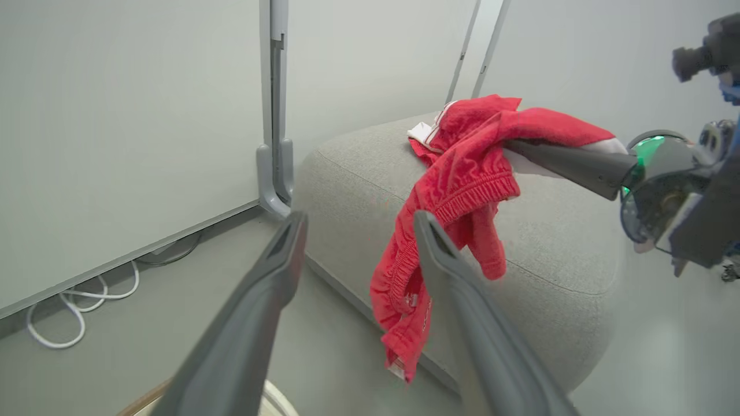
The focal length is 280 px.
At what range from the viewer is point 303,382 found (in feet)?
1.641

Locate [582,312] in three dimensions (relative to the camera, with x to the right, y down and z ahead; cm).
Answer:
(24.3, 12.9, 31.1)

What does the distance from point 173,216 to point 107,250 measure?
132mm

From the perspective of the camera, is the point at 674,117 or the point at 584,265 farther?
the point at 674,117

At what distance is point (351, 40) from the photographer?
32.05 inches

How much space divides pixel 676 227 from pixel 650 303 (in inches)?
37.48

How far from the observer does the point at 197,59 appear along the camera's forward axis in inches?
20.80

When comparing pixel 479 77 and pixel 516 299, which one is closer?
pixel 516 299

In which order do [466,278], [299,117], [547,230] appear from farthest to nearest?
[299,117], [547,230], [466,278]

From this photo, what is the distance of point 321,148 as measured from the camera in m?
0.557

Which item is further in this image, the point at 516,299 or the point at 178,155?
the point at 178,155

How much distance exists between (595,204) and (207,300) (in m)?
0.773

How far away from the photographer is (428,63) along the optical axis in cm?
121.4

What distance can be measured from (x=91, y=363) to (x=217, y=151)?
18.06 inches

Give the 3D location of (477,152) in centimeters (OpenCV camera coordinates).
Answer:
(7.3, -3.1, 18.9)

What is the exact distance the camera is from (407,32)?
100.1cm

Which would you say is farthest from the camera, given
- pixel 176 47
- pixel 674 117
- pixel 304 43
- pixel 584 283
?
pixel 674 117

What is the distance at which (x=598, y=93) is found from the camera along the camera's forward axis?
3.562ft

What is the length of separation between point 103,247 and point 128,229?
5.2 centimetres

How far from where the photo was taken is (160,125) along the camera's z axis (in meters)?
0.528

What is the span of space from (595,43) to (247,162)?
1323 millimetres

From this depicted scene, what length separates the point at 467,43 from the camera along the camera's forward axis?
54.76 inches

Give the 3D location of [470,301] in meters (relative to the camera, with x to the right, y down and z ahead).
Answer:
(0.024, 0.024, 0.066)
